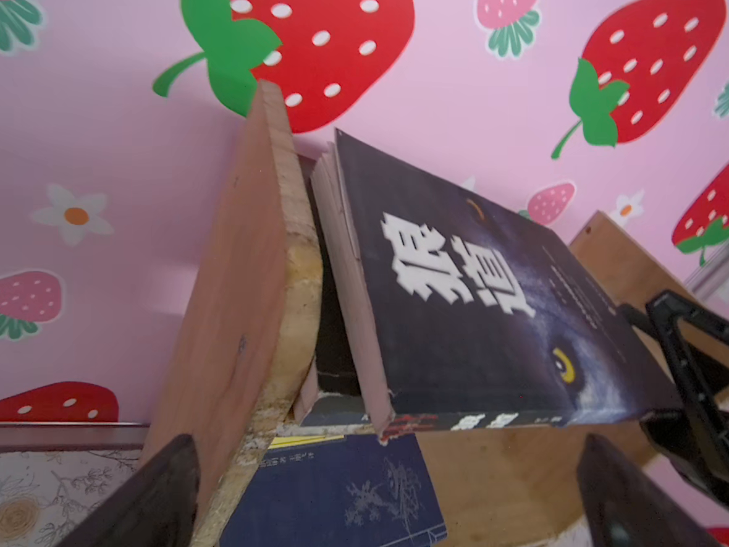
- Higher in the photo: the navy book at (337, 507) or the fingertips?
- the fingertips
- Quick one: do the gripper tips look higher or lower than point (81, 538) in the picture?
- higher
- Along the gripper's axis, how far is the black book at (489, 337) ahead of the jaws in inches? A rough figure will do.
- 3 inches
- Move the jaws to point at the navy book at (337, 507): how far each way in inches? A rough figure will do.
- 2 inches to the left / 9 inches down
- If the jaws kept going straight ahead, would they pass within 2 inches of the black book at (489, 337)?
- no
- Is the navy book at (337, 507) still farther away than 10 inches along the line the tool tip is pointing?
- no
